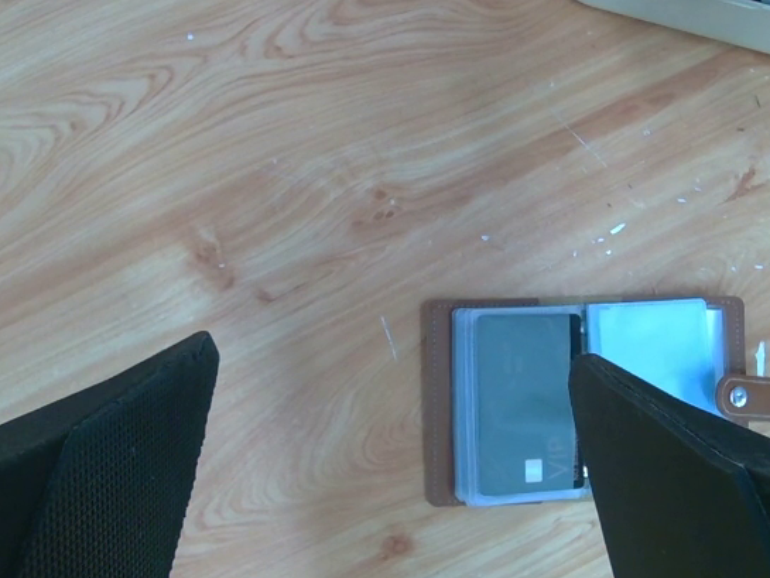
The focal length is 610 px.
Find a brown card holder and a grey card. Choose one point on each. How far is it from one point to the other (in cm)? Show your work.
Brown card holder: pixel (760, 390), depth ≈ 28.6 cm
Grey card: pixel (523, 341), depth ≈ 29.6 cm
Difference in the image plane ≈ 11.3 cm
Depth difference = 29.6 - 28.6 = 1.0 cm
Total distance = √(difference in the image plane² + depth difference²) = √(11.3² + 1.0²) = 11.3 cm
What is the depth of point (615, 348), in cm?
30.4
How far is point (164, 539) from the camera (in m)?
0.117
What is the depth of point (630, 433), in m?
0.109
